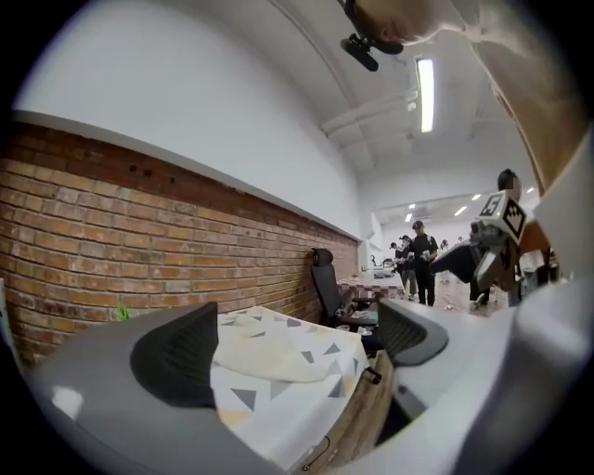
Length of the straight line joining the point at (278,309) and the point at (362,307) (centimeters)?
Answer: 85.8 centimeters.
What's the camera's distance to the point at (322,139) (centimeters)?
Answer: 154.8 centimeters.
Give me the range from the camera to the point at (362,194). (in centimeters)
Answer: 274.3 centimeters.
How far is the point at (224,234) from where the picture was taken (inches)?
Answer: 26.3 inches.
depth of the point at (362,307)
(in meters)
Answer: 1.216 meters.
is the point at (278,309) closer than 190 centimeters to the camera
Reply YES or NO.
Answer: YES.
